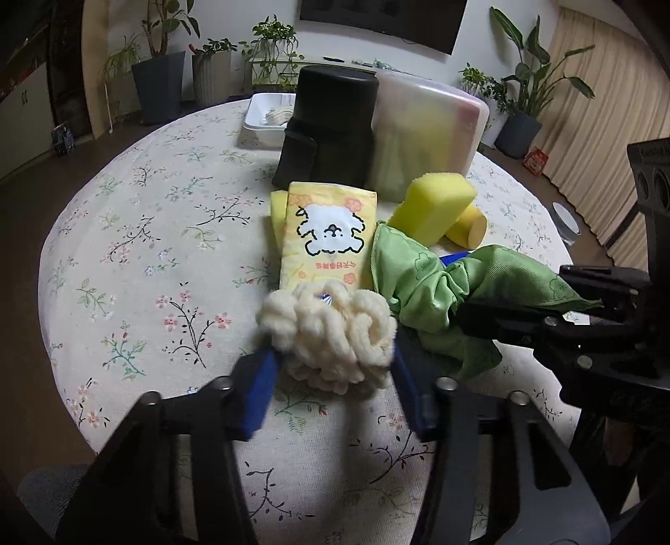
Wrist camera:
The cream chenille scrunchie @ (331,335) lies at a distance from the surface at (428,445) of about 0.090 metres.
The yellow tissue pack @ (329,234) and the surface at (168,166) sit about 0.234 metres from each other.
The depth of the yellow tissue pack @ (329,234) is 0.140 metres.
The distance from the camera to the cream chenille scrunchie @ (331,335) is 0.099 metres.
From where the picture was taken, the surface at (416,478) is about 0.098 metres away.
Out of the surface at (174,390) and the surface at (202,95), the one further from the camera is the surface at (202,95).
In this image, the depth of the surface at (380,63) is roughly 1.564 metres.
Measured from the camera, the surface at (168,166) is 0.237 metres away.
